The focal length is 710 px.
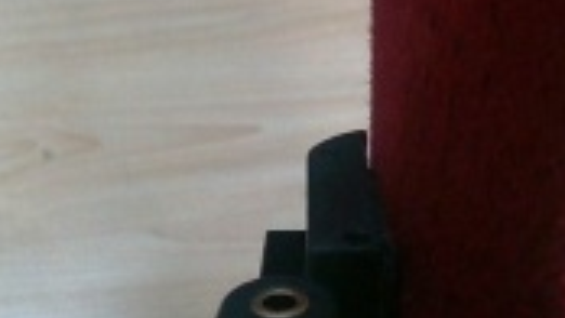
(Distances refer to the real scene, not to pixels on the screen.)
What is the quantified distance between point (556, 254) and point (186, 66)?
300mm

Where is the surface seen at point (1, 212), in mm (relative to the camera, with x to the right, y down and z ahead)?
(-107, 21, 275)

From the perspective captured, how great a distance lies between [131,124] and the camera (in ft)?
1.03

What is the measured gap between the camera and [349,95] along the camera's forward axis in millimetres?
350

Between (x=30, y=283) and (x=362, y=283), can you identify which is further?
(x=30, y=283)

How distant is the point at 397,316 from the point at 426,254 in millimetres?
12

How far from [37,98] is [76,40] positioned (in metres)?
0.04

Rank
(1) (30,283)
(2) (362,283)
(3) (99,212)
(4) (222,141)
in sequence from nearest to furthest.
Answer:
(2) (362,283), (1) (30,283), (3) (99,212), (4) (222,141)

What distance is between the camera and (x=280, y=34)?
0.37 m

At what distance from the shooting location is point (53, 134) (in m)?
0.30

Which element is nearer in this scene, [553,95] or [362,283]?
[553,95]

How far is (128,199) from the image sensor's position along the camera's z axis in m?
0.29

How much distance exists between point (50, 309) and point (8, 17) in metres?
0.16

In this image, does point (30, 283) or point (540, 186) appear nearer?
point (540, 186)

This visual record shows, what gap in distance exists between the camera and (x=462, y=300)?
0.07m

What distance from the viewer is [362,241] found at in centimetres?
8.1

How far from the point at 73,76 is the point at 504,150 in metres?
0.29

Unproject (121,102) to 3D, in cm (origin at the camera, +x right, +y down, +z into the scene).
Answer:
(-7.2, -2.5, 32.3)

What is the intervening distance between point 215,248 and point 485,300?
22.1 cm

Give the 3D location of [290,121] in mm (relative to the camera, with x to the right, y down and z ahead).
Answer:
(4, -17, 333)

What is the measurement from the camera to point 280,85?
34.7 centimetres

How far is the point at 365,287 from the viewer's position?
0.263ft

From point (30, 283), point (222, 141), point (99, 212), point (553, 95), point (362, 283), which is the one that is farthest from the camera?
point (222, 141)
